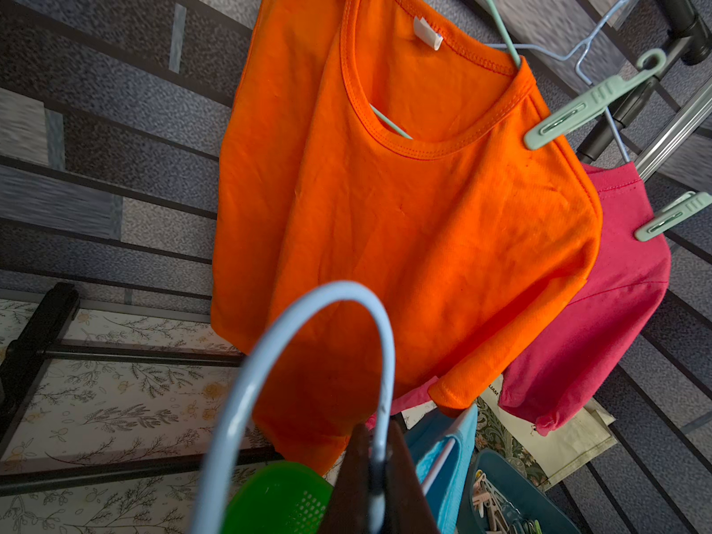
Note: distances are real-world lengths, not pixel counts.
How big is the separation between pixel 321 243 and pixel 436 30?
219 millimetres

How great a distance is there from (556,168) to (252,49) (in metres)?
0.333

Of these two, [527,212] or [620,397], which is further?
[620,397]

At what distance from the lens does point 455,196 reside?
0.237 metres

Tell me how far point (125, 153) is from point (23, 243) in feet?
0.708

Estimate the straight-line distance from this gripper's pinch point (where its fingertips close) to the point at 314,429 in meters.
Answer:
0.423

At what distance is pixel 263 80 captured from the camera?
0.350 meters

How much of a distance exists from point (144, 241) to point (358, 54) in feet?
1.488

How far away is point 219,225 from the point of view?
466mm

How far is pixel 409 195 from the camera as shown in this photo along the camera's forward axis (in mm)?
267

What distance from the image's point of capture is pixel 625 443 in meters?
0.589

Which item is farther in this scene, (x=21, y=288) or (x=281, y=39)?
(x=21, y=288)

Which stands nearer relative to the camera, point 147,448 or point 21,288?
point 147,448

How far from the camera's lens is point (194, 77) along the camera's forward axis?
402 mm

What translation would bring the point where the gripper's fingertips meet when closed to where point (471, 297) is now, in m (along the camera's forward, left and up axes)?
(0.143, -0.088, 0.027)

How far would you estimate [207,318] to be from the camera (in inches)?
24.10

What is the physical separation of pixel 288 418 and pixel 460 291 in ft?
1.193

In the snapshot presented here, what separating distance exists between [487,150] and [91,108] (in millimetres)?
483

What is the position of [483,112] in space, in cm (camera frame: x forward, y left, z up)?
(22.1, -9.7, 10.9)

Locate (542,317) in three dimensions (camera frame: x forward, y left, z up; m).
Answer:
(0.210, -0.135, -0.035)

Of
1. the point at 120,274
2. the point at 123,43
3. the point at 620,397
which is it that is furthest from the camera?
the point at 620,397

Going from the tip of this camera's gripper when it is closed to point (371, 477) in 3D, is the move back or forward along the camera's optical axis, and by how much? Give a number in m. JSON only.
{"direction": "back", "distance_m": 0.024}

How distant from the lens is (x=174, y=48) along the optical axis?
381mm

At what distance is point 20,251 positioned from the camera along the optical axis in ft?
1.598

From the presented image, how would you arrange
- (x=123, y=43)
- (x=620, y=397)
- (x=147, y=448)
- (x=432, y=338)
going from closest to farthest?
(x=432, y=338) → (x=123, y=43) → (x=147, y=448) → (x=620, y=397)

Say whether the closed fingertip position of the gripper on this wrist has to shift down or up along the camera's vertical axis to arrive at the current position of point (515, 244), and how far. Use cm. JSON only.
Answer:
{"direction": "up", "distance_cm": 6.5}

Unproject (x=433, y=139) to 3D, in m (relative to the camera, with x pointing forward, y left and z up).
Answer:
(0.253, -0.067, 0.102)
